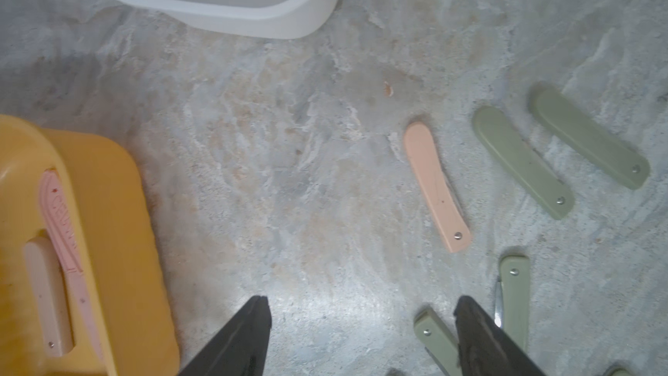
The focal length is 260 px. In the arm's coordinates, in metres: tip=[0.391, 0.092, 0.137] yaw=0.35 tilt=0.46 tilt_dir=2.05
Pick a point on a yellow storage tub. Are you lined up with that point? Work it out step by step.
Yellow storage tub: at (96, 168)
Going straight down, the gripper lands at: (371, 219)
Offset right in the picture ≈ -0.196 m
Offset up in the picture ≈ 0.041 m
Picture right, in the arm's axes = (cos(yaw), sin(yaw)) = (cos(0.35), sin(0.35)) = (0.939, 0.343)
Picture up, in the arm's axes = (-sin(yaw), cos(yaw)) = (-0.343, 0.939)
Move = offset right × picture right + offset up × picture up = -0.196 × (0.939, 0.343) + 0.041 × (-0.343, 0.939) = (-0.198, -0.029) m
New position = tip + move = (0.391, 0.092) + (-0.198, -0.029) = (0.193, 0.063) m
Distance to move = √((-0.198)² + (-0.029)²) = 0.200 m
Lined up (within 0.02 m)? 0.200 ≥ 0.02, so no
